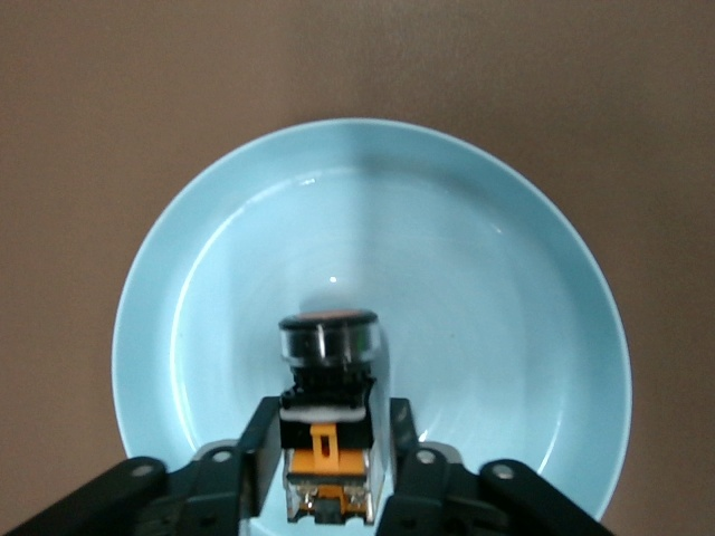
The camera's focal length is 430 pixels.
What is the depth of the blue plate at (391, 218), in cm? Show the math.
Physical size ≈ 17.8 cm
Edge pixels: (127, 277), (622, 333)
Size in the image = √((622 − 127)² + (333 − 277)²) = 498 px
Distance = focal length × physical size ÷ size in the image = 430 × 17.8 ÷ 498 = 15.4 cm
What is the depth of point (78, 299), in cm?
19.7
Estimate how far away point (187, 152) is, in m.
0.184
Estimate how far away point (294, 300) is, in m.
0.170
